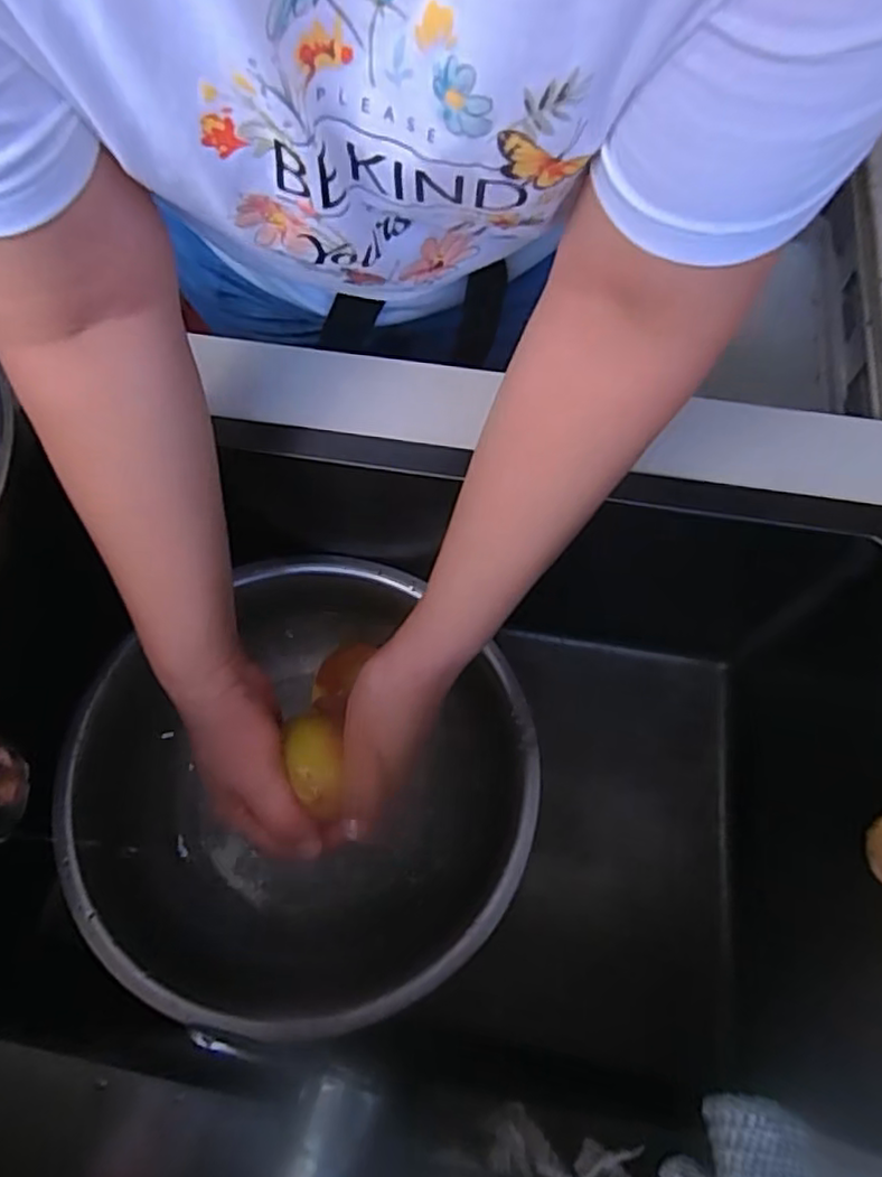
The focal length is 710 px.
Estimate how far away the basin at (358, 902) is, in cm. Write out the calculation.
Edge pixels: (52, 797), (540, 797)
True span ≈ 36.0 cm
Span in the image = 540 - 52 = 488 px
Distance = focal length · true span / span in the image = 710 · 36.0 / 488 = 52.4 cm
